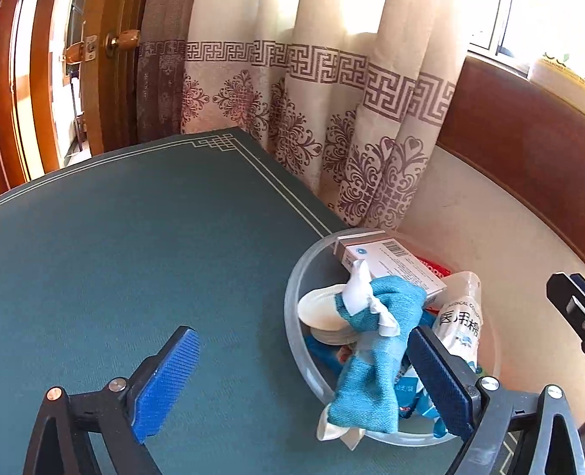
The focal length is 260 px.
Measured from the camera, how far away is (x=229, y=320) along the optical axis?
21.4 centimetres

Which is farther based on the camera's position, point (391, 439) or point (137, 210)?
point (137, 210)

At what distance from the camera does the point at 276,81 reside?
1.330 feet

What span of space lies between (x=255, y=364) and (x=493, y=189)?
0.28 metres

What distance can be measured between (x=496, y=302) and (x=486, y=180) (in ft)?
0.46

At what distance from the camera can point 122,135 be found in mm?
593

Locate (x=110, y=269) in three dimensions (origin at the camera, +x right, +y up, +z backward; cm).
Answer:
(-18.8, -3.0, -22.3)

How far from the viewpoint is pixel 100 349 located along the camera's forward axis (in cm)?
16.4

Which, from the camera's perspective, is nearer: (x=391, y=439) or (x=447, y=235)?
(x=391, y=439)

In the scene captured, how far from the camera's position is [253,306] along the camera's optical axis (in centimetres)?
22.9

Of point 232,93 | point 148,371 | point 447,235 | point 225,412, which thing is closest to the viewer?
point 148,371

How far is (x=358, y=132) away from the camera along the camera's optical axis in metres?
0.27

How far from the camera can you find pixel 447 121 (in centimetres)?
22.4

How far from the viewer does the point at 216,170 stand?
38.4cm

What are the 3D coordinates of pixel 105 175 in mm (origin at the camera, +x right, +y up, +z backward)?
(-296, 102, -333)

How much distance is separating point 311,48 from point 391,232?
0.25 m

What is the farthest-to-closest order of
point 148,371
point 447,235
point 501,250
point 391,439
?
point 447,235 > point 501,250 > point 391,439 > point 148,371

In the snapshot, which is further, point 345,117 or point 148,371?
point 345,117

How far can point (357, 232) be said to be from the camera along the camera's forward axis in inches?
10.86

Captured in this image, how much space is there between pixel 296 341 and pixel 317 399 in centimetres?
5.3

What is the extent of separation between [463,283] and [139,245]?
32.0 cm

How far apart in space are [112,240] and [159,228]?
59mm

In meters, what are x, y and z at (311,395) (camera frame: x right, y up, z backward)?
(0.014, -0.121, -0.176)
